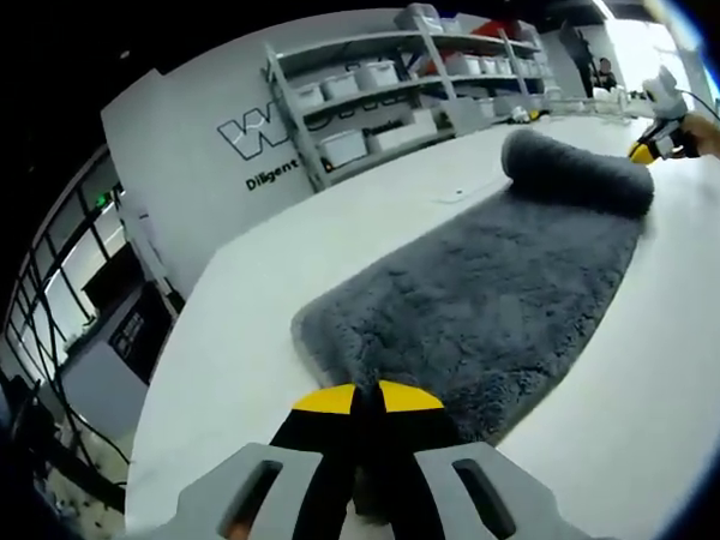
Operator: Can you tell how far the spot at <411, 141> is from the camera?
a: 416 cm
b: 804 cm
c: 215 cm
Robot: c
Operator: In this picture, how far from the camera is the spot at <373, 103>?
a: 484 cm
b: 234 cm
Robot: b
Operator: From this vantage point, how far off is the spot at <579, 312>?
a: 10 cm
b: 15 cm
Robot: a
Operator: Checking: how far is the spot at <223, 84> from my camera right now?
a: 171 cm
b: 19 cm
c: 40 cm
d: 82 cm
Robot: a
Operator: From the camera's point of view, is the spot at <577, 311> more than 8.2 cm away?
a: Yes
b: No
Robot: a
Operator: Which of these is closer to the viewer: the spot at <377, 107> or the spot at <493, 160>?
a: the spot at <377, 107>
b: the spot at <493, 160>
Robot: b
